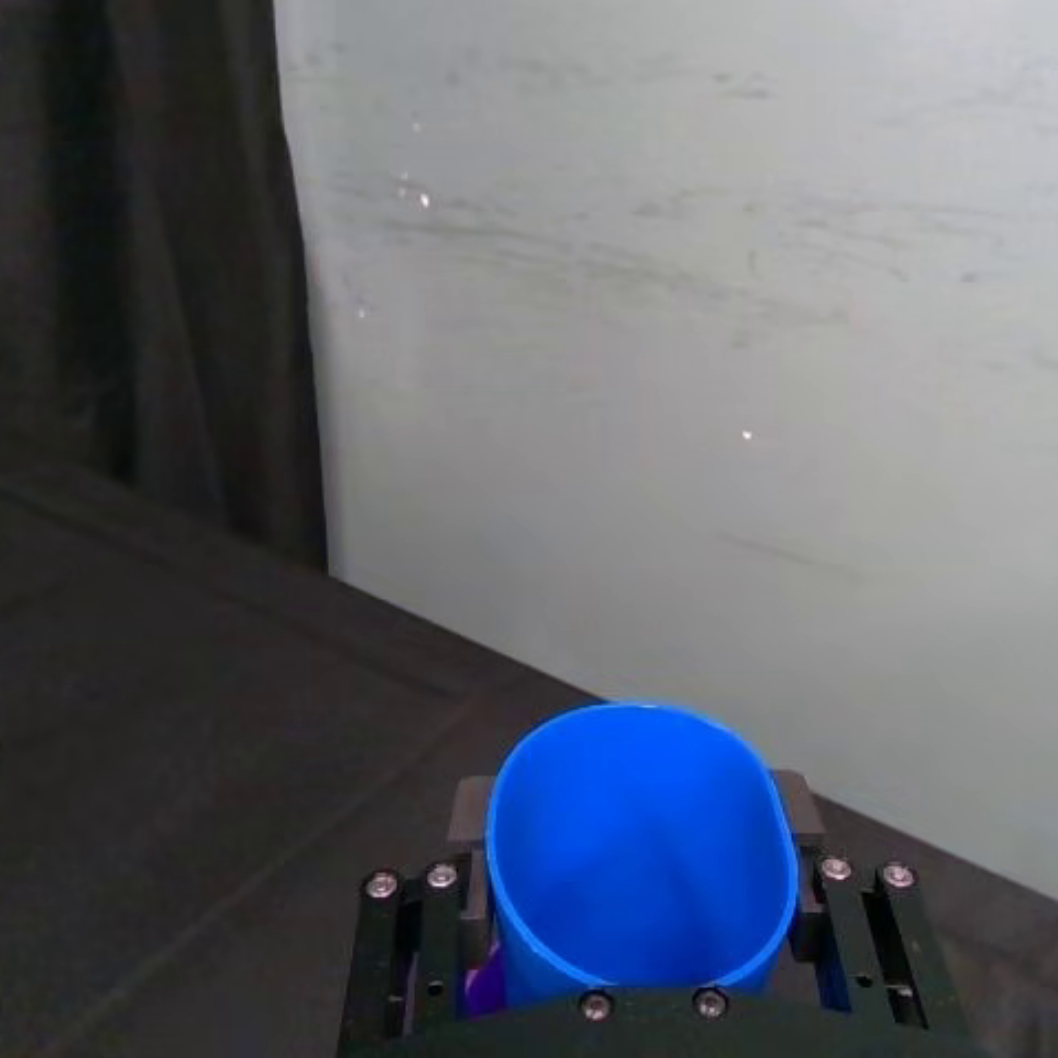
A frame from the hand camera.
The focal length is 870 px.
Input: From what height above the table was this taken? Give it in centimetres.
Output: 27.1 centimetres
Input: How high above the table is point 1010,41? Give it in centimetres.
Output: 30.5 centimetres
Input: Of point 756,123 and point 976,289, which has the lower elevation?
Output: point 976,289
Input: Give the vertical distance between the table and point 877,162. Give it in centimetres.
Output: 23.7 centimetres
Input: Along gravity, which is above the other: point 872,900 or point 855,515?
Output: point 872,900
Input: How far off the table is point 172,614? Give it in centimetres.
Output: 0.0 centimetres
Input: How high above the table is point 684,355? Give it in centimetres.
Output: 9.2 centimetres
